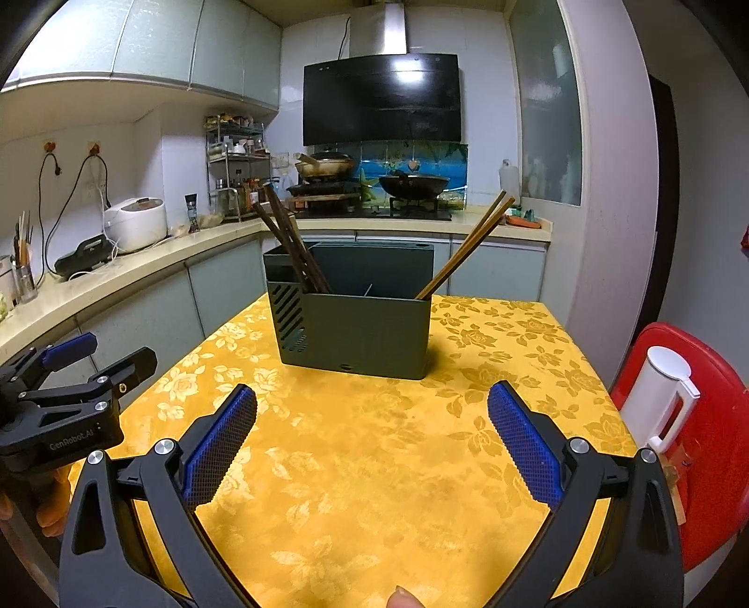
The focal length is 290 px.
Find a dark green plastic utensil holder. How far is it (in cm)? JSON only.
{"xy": [370, 328], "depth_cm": 34.9}
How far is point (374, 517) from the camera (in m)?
0.194
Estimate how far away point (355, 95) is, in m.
1.214
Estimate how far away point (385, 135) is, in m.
1.287
